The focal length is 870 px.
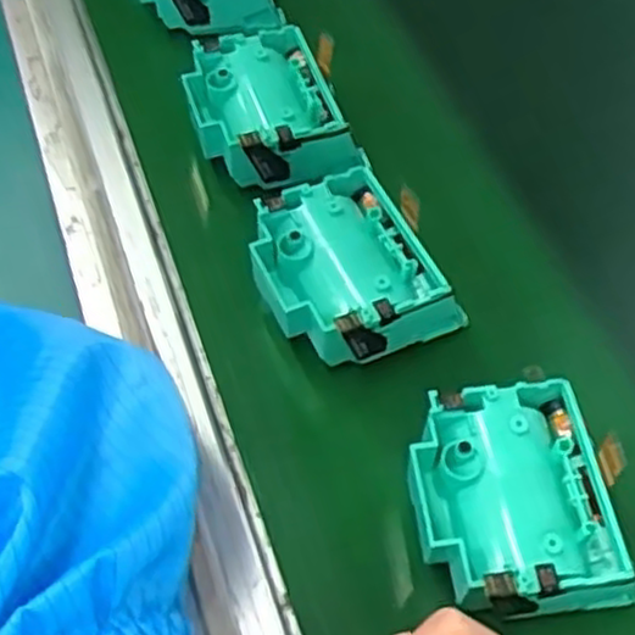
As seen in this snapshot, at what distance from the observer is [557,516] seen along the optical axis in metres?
0.30

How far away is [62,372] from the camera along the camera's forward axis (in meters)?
0.30

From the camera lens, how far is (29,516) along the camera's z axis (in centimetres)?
24.9

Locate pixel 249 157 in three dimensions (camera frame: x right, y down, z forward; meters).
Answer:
(-0.031, -0.073, 0.397)

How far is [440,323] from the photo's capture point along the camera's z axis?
367 millimetres

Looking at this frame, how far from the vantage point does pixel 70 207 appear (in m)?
0.41

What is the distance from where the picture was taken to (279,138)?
39.5 cm

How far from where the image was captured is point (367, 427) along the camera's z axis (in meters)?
0.36

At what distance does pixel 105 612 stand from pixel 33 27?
0.35 metres

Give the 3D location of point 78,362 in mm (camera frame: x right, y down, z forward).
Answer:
(-80, 15, 298)

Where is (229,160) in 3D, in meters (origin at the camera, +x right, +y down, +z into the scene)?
(-0.041, -0.074, 0.405)

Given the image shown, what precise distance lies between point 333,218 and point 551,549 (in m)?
0.16

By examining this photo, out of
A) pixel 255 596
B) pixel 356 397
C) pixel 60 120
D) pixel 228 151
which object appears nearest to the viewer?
pixel 255 596

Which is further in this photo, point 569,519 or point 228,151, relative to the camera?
point 228,151

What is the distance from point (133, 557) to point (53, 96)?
0.968 feet

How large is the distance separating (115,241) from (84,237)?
0.01m

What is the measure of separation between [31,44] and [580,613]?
15.87 inches

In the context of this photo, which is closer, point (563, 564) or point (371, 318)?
point (563, 564)

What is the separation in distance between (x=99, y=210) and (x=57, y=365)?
134 mm

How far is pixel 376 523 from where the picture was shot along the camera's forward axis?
357 millimetres

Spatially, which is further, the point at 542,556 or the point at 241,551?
the point at 241,551

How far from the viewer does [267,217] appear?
0.36m

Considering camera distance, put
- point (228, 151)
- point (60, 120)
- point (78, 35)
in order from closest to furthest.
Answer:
point (228, 151)
point (60, 120)
point (78, 35)
